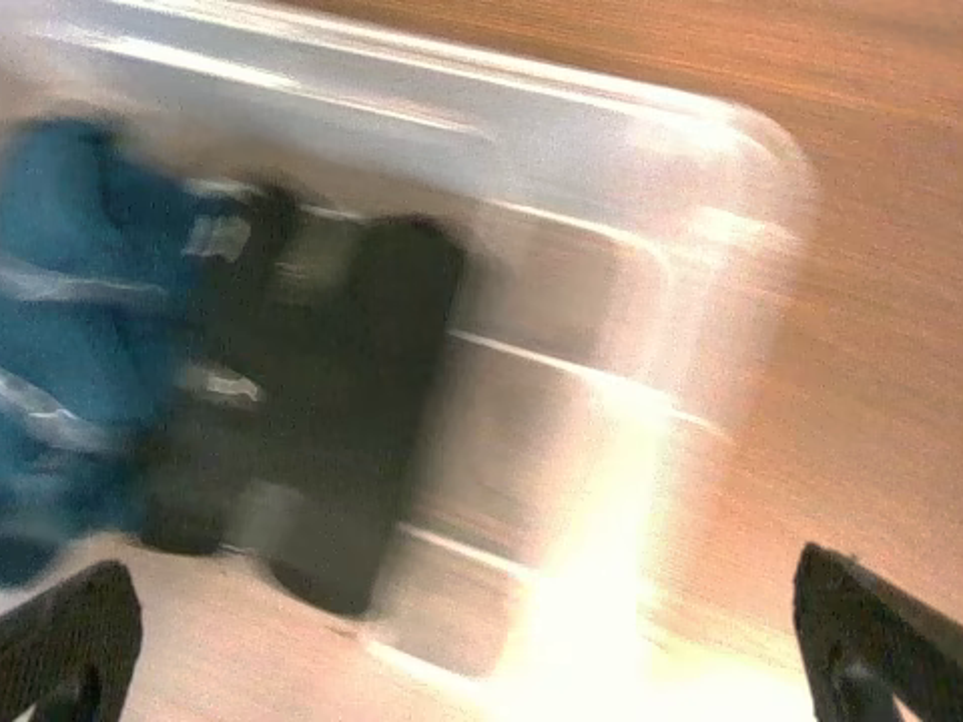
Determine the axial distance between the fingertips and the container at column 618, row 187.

10.0 inches

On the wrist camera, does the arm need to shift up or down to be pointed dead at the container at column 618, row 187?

up

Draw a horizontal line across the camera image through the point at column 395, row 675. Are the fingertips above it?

yes

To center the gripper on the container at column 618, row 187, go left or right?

right

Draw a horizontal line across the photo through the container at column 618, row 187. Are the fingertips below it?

yes

